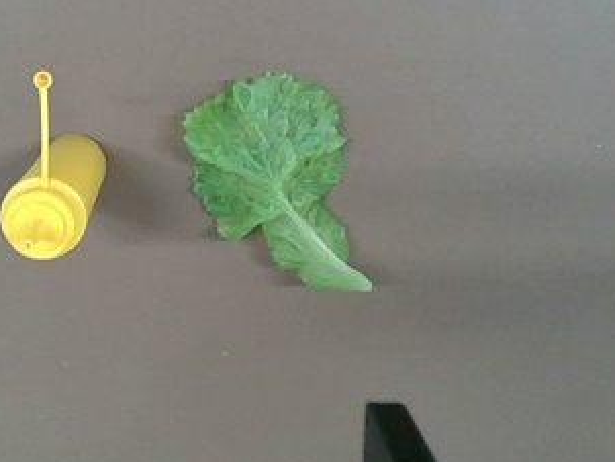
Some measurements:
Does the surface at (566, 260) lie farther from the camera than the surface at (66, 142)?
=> Yes
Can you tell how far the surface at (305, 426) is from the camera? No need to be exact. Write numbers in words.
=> Sixty-four centimetres
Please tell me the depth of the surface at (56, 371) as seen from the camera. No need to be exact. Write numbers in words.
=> Sixty centimetres
